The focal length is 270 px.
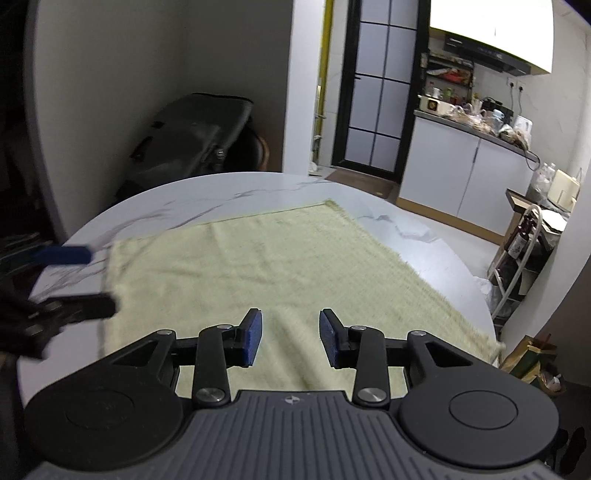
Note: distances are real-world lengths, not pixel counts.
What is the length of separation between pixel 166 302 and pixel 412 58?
8.272 feet

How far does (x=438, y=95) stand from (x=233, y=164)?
1826mm

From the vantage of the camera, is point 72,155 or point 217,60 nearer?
point 72,155

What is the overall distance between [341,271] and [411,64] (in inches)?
93.81

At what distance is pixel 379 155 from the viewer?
2.378m

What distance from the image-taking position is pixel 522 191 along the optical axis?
1420mm

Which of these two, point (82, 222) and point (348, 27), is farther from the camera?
point (348, 27)

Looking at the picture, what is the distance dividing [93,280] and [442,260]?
0.443 meters

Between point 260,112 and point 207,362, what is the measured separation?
0.913 meters

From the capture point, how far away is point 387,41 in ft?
5.742

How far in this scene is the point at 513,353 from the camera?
31.07 inches

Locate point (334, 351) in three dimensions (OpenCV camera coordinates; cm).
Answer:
(1.5, 3.6, 9.2)

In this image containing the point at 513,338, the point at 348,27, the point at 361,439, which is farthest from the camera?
the point at 348,27

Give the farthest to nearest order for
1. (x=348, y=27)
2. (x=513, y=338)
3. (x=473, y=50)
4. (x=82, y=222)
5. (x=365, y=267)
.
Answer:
(x=348, y=27) → (x=473, y=50) → (x=513, y=338) → (x=82, y=222) → (x=365, y=267)

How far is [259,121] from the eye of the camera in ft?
2.806

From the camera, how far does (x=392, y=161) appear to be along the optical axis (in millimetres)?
2353

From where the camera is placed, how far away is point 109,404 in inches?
1.74

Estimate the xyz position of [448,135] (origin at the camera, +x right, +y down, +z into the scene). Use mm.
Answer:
(1065, -788, 1544)

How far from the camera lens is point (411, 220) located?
16.36 inches

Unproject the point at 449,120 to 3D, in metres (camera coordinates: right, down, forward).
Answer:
(1.062, -0.881, 1.484)

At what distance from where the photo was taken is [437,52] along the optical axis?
156.5 cm

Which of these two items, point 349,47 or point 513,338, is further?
point 349,47

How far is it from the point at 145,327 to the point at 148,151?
73.8 cm
